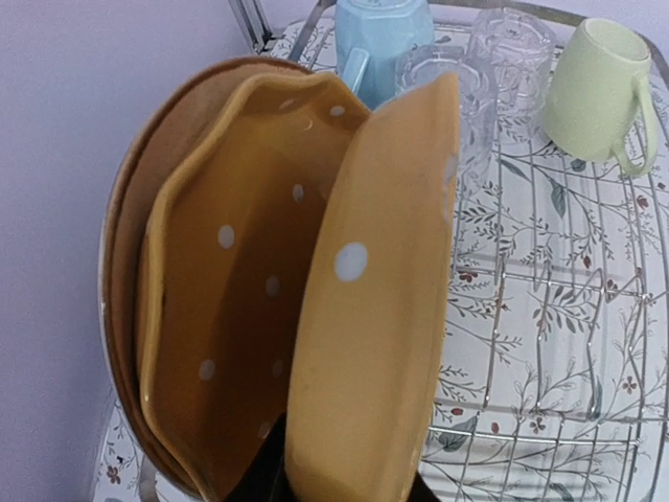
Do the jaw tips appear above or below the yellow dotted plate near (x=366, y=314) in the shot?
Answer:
Below
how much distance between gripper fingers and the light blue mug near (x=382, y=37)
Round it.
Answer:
23 cm
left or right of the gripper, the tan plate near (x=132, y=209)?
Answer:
Left
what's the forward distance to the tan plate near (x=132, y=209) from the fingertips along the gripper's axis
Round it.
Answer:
1 cm
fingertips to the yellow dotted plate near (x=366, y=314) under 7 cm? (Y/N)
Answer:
Y
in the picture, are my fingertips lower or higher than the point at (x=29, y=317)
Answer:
Lower
